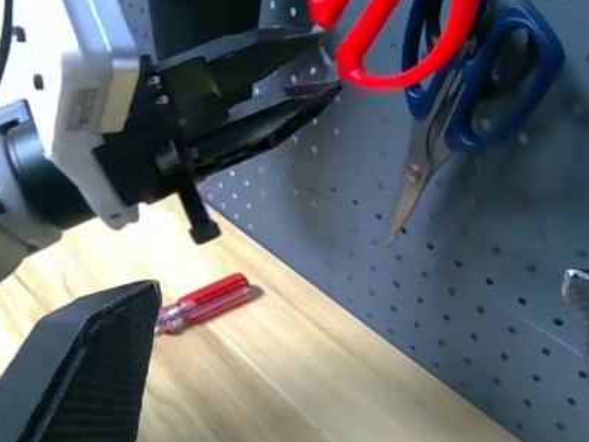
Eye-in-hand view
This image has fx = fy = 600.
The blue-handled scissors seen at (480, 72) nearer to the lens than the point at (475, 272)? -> yes
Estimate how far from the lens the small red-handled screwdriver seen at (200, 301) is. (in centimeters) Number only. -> 50.2
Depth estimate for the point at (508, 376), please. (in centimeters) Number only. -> 40.3
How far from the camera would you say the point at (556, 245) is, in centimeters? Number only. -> 32.9
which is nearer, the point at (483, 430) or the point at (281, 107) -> point at (281, 107)
